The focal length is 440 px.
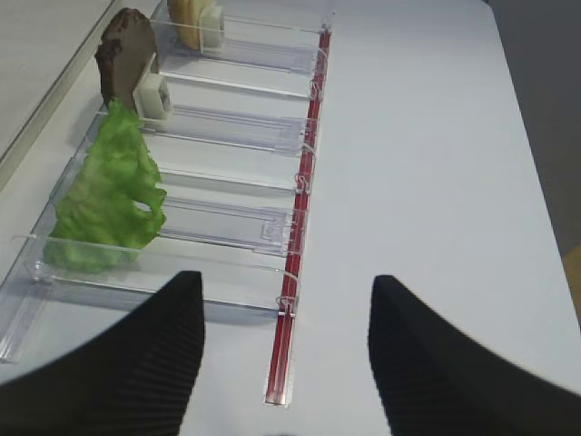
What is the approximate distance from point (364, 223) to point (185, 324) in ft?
0.845

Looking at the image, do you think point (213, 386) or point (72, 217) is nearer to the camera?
point (213, 386)

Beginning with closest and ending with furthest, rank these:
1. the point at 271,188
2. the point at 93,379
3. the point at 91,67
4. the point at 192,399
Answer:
1. the point at 93,379
2. the point at 192,399
3. the point at 271,188
4. the point at 91,67

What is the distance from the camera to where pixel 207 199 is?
0.350 meters

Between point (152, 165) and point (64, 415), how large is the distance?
8.80 inches

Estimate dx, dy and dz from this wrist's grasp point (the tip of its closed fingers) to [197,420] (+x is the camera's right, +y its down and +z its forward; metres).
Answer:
(-0.054, 0.098, 0.133)

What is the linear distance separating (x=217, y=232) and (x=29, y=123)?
0.195 m

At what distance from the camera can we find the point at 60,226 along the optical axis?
293 mm

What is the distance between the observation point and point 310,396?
26.7 cm

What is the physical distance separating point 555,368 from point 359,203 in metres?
0.172

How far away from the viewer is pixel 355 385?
0.273 m

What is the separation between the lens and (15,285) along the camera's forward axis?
0.970 feet

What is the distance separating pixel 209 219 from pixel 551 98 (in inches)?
19.95

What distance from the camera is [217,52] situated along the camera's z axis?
46.3cm

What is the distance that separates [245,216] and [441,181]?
0.556 feet

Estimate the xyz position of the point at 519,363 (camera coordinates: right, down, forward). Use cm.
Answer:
(14.6, 10.3, 28.8)

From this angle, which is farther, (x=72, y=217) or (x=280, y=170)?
(x=280, y=170)

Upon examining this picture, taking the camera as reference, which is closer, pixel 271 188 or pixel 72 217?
pixel 72 217

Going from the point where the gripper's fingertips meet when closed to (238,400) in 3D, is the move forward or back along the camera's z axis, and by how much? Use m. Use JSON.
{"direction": "forward", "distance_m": 0.141}

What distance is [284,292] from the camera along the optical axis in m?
0.306

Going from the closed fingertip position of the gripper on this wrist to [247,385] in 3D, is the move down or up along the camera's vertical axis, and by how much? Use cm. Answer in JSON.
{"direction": "down", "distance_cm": 8.4}

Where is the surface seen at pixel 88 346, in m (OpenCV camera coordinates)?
(-0.036, 0.025, 0.079)

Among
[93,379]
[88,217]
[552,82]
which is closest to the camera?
[93,379]

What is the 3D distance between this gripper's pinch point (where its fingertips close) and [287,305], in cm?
18.3

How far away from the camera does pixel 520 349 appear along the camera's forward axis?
0.966 ft

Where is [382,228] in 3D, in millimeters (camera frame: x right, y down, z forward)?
(70, 19, 344)

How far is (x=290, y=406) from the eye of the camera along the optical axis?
0.263 metres
